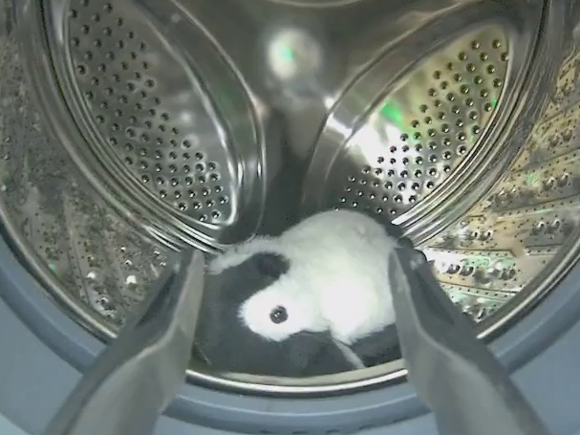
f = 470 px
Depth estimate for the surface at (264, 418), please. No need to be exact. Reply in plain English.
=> The estimated depth of the surface at (264, 418) from the camera is 28 cm.
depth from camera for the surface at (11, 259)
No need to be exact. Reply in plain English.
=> The surface at (11, 259) appears at a camera distance of 22 cm.
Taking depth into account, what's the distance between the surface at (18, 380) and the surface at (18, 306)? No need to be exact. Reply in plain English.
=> Measured in 3D, the distance from the surface at (18, 380) to the surface at (18, 306) is 3 cm.
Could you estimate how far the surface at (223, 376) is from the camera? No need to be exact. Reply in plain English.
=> Looking through the camera, the surface at (223, 376) is about 29 cm away.
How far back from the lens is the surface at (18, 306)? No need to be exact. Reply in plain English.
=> By my estimate, the surface at (18, 306) is 21 cm from the camera.
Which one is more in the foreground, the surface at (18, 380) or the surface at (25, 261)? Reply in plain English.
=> Depth-wise, of the surface at (18, 380) and the surface at (25, 261), the nearer is the surface at (18, 380).
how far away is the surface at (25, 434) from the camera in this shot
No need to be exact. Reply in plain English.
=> Looking through the camera, the surface at (25, 434) is about 19 cm away.
